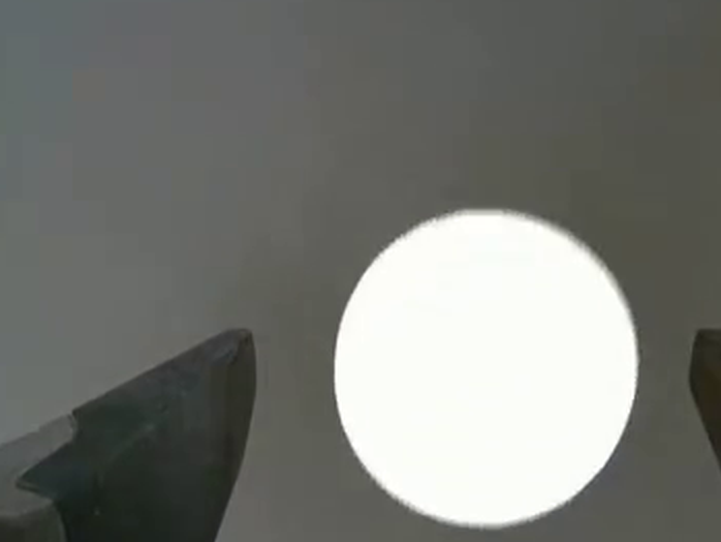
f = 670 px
The z-distance from the camera to the cap @ x=488, y=367 is 9.8 cm.
Comparing the spot at x=602, y=87 and the spot at x=598, y=375, the more distant object is the spot at x=602, y=87.
The estimated distance from the spot at x=472, y=114 to the cap @ x=488, y=367 is 8.3 cm.
Relative to the camera, the spot at x=350, y=176 sits at a depth of 16.7 cm.
The distance from the camera to the spot at x=275, y=3 is 16.7 cm.
